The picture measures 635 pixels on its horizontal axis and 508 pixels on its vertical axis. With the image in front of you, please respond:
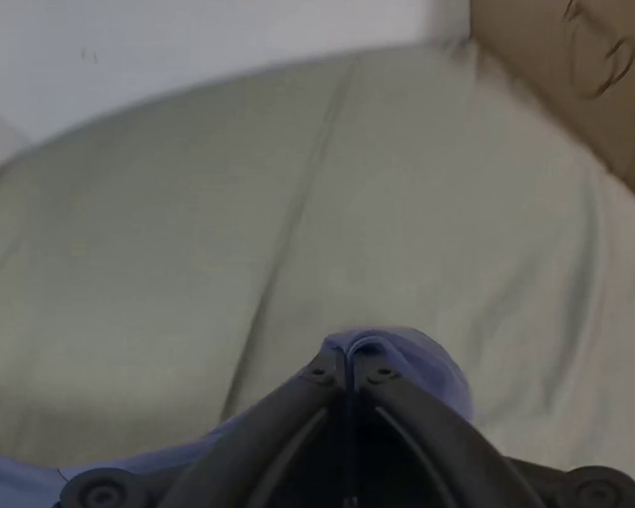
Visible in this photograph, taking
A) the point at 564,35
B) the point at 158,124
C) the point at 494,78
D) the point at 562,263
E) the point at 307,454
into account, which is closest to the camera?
the point at 307,454

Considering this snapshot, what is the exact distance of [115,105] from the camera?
2.610 ft

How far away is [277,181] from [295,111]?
0.185 meters

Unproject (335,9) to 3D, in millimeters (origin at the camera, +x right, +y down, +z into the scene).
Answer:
(31, -529, 644)

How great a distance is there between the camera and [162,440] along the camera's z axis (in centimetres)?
22.9

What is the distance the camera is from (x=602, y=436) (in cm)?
16.2

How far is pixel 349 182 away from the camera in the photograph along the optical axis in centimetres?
37.9

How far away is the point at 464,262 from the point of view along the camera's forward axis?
0.279 metres

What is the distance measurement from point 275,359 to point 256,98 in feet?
1.673

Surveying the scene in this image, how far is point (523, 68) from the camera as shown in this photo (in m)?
0.471

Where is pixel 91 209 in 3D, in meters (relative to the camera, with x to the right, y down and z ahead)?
(-0.343, -0.056, 0.467)

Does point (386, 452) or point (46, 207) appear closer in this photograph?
point (386, 452)

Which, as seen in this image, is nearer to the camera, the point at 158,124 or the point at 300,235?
the point at 300,235

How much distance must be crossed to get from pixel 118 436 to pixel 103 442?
0.68 inches

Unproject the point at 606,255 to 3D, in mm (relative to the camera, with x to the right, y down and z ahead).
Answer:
(254, 10, 244)

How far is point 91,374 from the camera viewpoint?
0.277 m

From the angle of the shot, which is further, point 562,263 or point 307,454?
point 562,263

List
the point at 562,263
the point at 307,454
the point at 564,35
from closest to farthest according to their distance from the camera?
1. the point at 307,454
2. the point at 562,263
3. the point at 564,35

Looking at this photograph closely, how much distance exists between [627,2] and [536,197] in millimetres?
241

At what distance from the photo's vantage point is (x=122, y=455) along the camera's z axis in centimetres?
22.3

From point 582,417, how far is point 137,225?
1.585ft

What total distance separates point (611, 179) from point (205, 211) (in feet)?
1.548

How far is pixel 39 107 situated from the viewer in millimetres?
773
